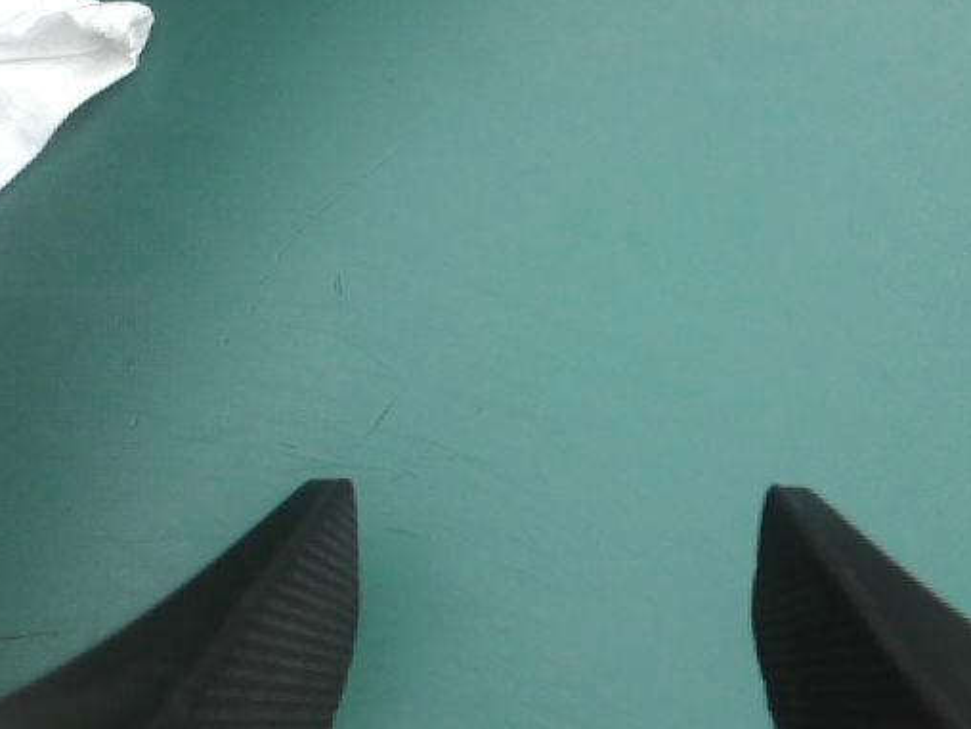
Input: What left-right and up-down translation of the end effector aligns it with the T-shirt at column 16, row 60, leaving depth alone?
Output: 20.5 cm to the left, 3.1 cm up
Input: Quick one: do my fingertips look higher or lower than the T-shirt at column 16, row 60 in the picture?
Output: lower
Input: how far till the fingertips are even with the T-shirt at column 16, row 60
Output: 26.9 cm
